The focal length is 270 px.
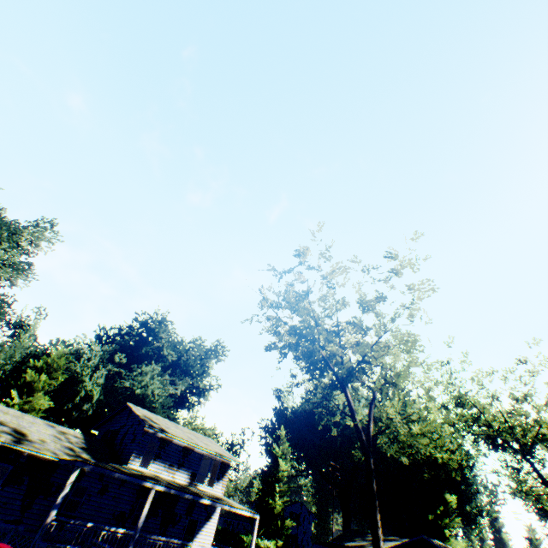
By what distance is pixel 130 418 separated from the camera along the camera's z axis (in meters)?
26.0

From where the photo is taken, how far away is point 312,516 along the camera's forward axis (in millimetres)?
63562

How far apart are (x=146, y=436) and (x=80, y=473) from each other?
480 cm

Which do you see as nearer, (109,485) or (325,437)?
(109,485)

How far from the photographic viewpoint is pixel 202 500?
1969cm

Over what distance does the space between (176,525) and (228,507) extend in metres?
5.39

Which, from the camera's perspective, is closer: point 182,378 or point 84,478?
point 84,478

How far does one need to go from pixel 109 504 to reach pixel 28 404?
18.8m

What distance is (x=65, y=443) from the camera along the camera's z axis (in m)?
20.1

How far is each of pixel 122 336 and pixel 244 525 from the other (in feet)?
171

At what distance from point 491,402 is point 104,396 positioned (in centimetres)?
5383

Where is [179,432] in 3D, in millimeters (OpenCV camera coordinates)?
(-8870, 14891, 25688)

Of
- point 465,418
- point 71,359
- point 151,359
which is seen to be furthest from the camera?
point 151,359

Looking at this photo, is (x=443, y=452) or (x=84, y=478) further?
(x=443, y=452)

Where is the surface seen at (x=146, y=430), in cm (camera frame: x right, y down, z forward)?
(-1075, 1322, 2317)

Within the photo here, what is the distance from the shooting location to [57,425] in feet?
74.5

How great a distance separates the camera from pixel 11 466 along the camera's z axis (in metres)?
16.9

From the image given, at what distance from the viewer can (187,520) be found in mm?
23016

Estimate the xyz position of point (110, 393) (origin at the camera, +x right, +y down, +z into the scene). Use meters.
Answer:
(-24.22, 17.74, 40.69)

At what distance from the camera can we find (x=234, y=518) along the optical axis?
2392 inches

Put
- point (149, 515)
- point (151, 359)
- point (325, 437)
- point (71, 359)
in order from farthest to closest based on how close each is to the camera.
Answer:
point (325, 437), point (151, 359), point (71, 359), point (149, 515)

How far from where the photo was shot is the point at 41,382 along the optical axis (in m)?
30.6

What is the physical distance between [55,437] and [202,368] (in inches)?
1044
